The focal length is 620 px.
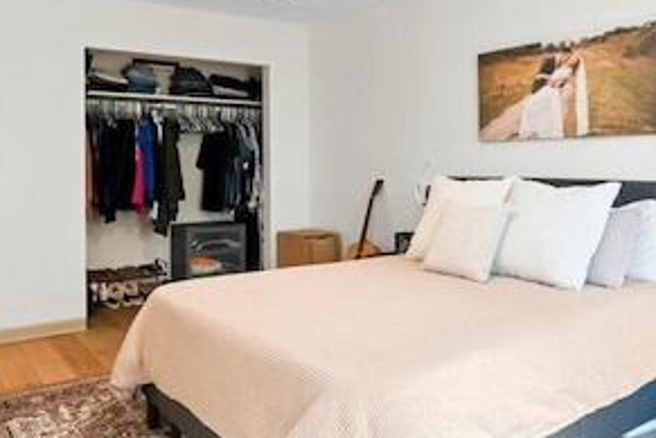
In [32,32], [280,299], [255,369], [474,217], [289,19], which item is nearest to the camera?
[255,369]

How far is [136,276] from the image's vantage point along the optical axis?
16.9 feet

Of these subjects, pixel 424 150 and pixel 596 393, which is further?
pixel 424 150

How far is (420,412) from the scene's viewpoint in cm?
161

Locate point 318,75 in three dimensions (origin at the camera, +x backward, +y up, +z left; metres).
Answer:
(-5.16, 1.23, 0.08)

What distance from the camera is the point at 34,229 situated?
413 cm

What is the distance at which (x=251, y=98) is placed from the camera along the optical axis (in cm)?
537

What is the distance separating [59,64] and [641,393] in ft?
12.6

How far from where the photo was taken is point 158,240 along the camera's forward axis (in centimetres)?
533

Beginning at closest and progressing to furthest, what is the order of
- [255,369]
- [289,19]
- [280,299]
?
[255,369], [280,299], [289,19]

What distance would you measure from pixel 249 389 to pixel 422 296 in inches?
34.7

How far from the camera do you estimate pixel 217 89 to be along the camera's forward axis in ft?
17.1

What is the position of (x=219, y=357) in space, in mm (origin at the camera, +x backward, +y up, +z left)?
(-2063, -440, 351)

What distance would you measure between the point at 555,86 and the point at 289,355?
2.26 m

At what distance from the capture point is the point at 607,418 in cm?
228

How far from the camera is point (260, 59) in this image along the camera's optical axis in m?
4.98

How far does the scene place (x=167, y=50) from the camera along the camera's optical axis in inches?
178

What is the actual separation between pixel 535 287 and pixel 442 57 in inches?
75.8

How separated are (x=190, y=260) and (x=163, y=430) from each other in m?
2.29

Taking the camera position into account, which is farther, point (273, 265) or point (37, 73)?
point (273, 265)

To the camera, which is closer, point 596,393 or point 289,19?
point 596,393

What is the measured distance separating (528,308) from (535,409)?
0.46 meters

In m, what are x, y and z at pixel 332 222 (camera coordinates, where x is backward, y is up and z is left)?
(-5.13, -0.01, -0.04)
